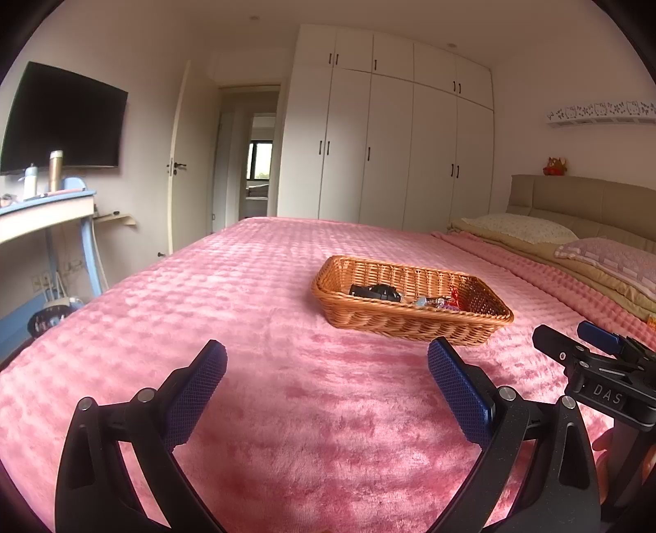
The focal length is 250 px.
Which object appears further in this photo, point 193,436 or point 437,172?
point 437,172

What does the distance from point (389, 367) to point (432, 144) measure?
2.35 m

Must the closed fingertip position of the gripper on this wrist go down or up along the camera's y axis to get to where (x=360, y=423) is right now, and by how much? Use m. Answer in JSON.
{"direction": "down", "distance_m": 0.095}

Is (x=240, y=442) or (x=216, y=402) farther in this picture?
(x=216, y=402)

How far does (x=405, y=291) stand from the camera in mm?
455

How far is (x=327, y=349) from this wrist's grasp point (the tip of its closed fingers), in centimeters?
17.2

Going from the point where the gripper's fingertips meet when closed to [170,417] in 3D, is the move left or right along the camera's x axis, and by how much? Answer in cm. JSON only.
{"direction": "left", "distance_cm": 4.7}

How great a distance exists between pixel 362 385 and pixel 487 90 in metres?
3.10

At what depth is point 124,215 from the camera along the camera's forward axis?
1335mm

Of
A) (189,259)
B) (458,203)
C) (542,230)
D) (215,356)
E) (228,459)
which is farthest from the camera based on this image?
(458,203)

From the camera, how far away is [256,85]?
7.496ft

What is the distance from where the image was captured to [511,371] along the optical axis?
0.825ft

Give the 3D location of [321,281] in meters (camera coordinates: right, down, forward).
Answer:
(-0.009, 0.013, 0.351)

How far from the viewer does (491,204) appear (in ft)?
7.06

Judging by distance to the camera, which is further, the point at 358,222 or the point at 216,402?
the point at 358,222

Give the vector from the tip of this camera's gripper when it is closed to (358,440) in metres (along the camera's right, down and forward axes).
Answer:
(0.024, 0.100, 0.037)

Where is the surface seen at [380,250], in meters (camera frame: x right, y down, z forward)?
(0.182, -0.073, 0.857)

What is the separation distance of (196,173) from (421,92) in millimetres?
2422

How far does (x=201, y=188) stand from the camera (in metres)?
2.45

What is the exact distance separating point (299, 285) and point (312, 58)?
91.93 inches

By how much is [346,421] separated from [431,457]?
8.0 cm

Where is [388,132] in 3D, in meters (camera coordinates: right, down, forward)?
(0.544, -1.238, 1.964)

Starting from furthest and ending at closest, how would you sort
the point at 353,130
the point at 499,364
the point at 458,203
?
the point at 458,203 → the point at 353,130 → the point at 499,364

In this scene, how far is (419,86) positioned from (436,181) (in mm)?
977

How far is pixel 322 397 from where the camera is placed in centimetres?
21.4

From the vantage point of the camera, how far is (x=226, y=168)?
3562 millimetres

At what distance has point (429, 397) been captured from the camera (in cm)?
22.0
